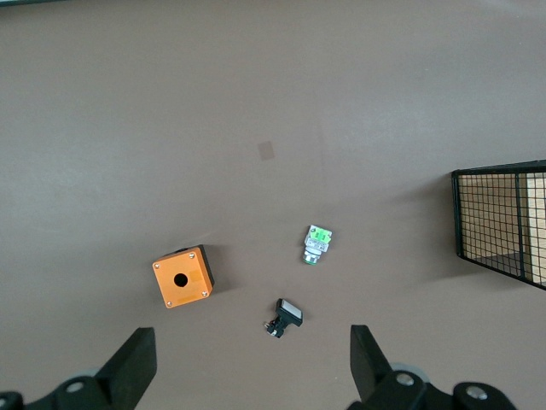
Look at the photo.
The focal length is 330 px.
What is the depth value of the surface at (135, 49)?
About 54.4 centimeters.
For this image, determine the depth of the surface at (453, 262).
About 60.0 centimeters.
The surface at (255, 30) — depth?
About 54.9 centimeters.
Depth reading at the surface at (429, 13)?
About 55.8 centimeters.
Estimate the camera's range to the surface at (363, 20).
About 55.4 centimeters.
